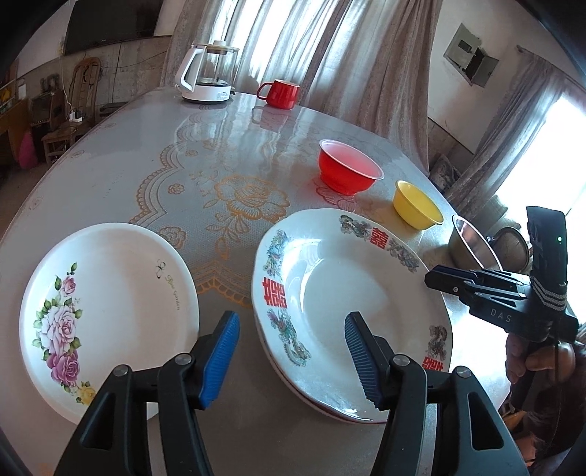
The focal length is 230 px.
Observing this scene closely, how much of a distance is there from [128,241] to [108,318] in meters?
0.06

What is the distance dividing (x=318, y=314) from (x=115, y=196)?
248 mm

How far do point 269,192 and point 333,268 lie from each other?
130mm

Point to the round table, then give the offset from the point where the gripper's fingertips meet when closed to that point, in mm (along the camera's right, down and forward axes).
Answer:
(146, 164), offset (-192, -156, 107)

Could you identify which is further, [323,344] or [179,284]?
[323,344]

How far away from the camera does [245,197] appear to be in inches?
10.01

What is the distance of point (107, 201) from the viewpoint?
0.18 meters

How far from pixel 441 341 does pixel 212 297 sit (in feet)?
0.69

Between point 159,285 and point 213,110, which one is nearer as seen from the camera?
point 159,285

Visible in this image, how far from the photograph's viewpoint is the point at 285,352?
0.12m

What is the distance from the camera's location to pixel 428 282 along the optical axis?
0.20 m

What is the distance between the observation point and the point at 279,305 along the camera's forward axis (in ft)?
0.47

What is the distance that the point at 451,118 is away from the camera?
5.747 feet

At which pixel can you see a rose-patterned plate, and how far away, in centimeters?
[106,311], 12.0 centimeters

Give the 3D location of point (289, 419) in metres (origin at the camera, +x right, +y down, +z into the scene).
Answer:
(-0.001, 0.113, 0.125)

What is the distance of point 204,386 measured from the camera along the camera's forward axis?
0.06 metres

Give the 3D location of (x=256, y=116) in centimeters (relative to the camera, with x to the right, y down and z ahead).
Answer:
(-8.5, -33.9, 46.8)

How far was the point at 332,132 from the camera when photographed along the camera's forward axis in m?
0.56

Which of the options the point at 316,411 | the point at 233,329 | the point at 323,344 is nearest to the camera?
the point at 233,329
